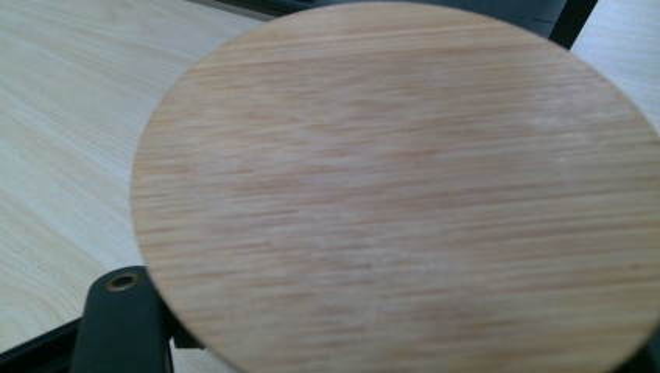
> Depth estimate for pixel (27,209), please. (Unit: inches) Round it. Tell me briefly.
Close to 6 in.
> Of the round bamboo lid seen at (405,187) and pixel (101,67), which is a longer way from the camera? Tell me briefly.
Pixel (101,67), I'd say.
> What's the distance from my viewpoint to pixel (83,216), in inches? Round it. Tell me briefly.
It's 6 in away.
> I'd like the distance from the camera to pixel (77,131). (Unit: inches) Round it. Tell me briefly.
Pixel (77,131) sits about 7 in away.
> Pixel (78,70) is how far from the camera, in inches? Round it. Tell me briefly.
Roughly 8 in from the viewpoint.
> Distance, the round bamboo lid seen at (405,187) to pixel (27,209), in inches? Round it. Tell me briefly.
I get 7 in.
